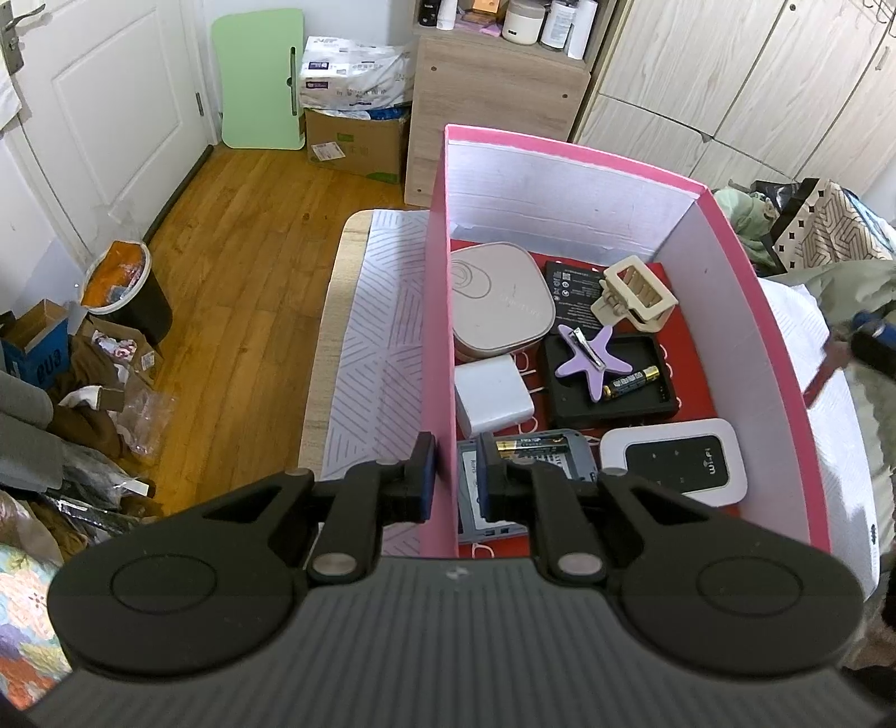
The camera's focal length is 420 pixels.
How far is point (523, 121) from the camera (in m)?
1.003
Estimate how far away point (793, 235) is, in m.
0.691
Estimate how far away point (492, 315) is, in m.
0.250
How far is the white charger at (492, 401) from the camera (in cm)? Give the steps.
True span ≈ 4.2 cm
Endpoints: (481, 360), (500, 429)
Apparent span = √((500 − 481)² + (429 − 360)²) = 72 px
Distance from the camera = focal length × true span ÷ apparent span = 420 × 4.2 ÷ 72 = 24.5 cm
